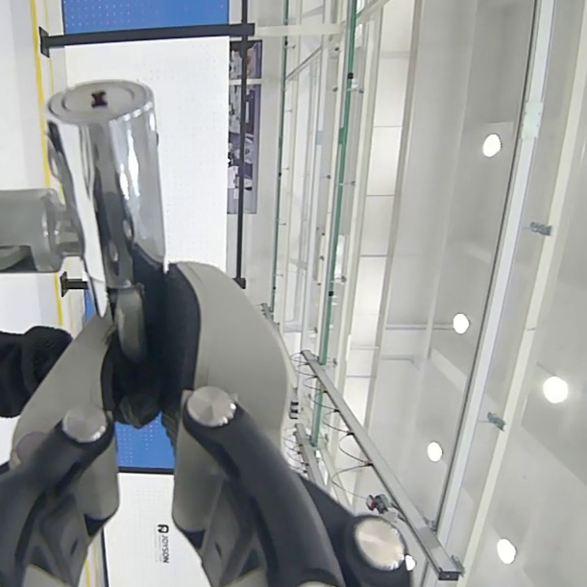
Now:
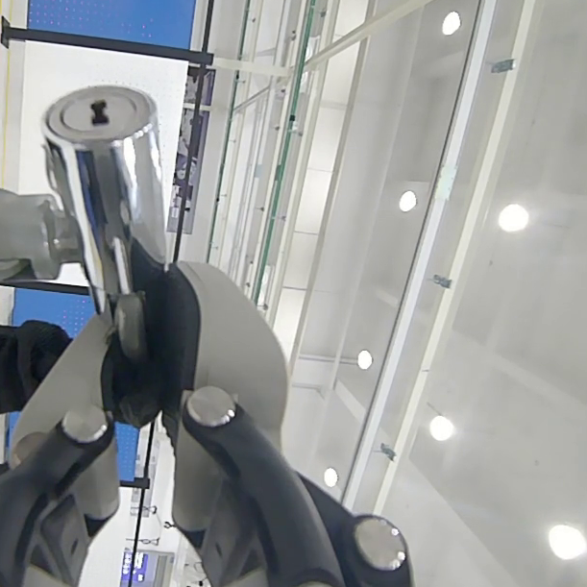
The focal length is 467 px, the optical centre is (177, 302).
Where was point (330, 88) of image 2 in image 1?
[388, 38]
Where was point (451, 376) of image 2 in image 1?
[560, 332]
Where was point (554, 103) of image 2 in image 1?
out of view
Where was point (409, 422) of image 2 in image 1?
[518, 386]
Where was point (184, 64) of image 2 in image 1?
[226, 40]
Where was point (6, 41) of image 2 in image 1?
[46, 51]
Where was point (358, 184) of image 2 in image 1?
[431, 136]
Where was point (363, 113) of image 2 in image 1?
[428, 58]
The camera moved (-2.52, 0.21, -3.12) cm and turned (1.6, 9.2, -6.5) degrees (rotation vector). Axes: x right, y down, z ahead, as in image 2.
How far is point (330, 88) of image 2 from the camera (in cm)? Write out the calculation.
In image 1: (388, 38)
Lens distortion: too large to triangulate
Estimated depth ≈ 457.3 cm
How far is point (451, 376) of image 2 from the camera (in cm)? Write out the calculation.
In image 1: (560, 332)
Lens distortion: too large to triangulate
Estimated depth ≈ 408.4 cm
